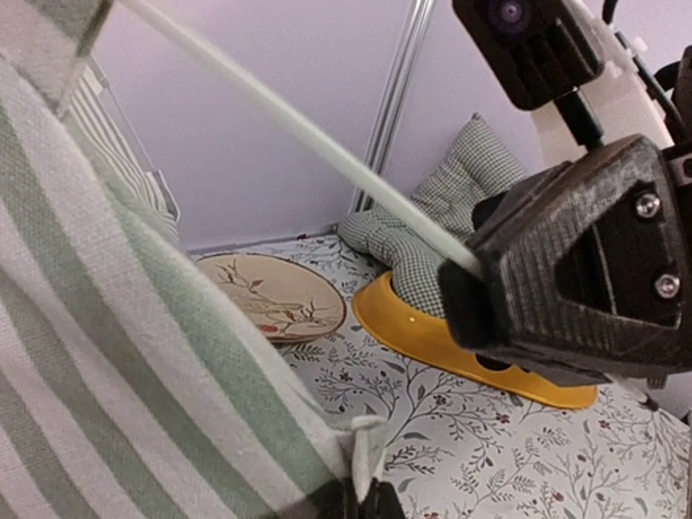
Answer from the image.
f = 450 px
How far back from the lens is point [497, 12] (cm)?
12.5 centimeters

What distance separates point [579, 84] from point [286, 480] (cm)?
13.8 centimeters

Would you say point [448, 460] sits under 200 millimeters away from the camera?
Nope

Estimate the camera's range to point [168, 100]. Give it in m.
0.518 meters

